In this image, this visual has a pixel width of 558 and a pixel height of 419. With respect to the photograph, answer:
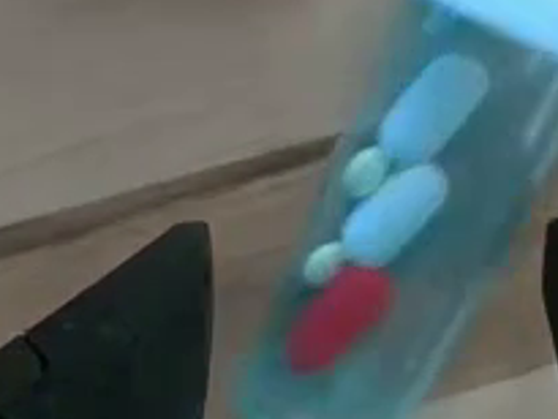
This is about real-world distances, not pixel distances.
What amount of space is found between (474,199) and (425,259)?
10 millimetres

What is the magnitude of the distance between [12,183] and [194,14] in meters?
0.031

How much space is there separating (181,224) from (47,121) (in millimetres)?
21

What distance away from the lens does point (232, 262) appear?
0.389ft

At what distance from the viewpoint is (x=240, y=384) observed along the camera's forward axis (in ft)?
0.413

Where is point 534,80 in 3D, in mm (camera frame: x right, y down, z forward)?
(33, -17, 112)

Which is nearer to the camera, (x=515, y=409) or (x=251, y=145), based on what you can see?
(x=251, y=145)

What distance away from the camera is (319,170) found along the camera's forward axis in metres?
0.115

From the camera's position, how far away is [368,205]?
0.378 ft

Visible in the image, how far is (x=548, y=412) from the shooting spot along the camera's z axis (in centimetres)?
13.5

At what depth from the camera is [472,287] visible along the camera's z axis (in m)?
0.123

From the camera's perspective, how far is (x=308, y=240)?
119 millimetres

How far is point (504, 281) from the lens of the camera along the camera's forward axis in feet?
0.410

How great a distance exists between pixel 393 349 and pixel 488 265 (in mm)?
18

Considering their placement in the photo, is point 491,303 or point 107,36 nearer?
point 107,36

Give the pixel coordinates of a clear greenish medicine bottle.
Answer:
(415,202)

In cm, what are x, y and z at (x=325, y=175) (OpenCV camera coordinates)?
(0.6, -0.5, 11.5)
